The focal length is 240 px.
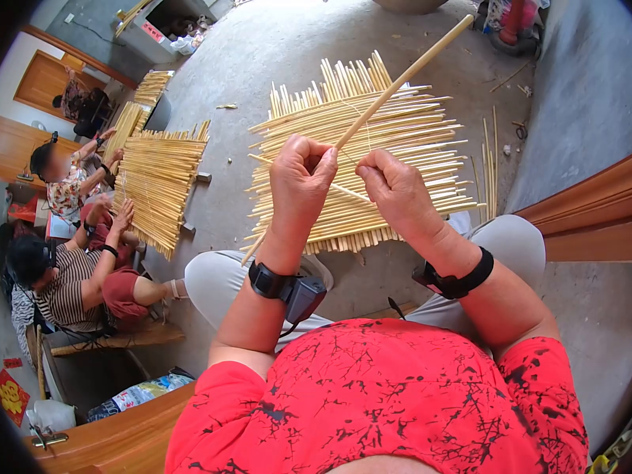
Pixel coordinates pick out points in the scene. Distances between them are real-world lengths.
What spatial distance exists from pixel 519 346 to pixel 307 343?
265 millimetres

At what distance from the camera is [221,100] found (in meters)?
1.086

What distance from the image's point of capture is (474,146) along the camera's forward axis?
67.7 cm

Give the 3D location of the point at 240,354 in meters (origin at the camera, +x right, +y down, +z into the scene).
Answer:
(-0.099, 0.153, 0.279)

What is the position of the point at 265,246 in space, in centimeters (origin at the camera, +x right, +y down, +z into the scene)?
(-5.9, 1.2, 28.2)

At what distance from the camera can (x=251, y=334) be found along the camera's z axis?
0.953 feet

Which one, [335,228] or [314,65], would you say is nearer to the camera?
[335,228]

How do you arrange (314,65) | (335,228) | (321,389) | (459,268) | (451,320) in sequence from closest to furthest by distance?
(321,389)
(459,268)
(451,320)
(335,228)
(314,65)

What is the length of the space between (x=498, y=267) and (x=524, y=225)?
0.107 metres

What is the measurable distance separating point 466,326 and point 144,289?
0.971 m

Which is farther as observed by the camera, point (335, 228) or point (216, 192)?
point (216, 192)

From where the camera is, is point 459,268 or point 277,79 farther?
point 277,79

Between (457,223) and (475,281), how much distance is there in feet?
1.654

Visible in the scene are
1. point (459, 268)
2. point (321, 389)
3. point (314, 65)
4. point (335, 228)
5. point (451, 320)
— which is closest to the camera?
point (321, 389)

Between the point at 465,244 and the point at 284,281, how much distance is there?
213 millimetres

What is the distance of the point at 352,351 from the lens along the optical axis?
0.763ft

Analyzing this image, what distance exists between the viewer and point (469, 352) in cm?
20.4

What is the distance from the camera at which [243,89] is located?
1044 mm

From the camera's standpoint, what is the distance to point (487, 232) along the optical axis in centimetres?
30.3

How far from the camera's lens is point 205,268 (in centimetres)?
42.0

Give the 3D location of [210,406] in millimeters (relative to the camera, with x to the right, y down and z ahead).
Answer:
(-103, 160, 172)

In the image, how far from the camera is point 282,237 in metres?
0.266

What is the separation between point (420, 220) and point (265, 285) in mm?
189
